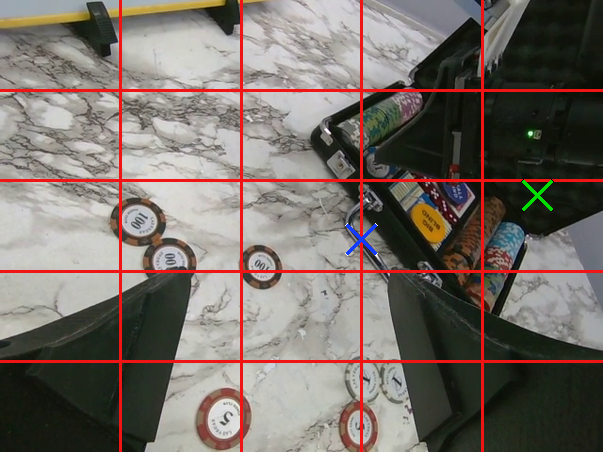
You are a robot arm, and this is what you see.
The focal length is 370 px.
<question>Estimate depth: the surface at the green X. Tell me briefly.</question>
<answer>Somewhere near 0.507 m.</answer>
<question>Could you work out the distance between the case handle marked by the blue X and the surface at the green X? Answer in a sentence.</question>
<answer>It comes to 0.292 m.</answer>
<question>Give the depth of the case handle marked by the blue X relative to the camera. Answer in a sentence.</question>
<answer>The case handle marked by the blue X sits about 0.393 m away.</answer>
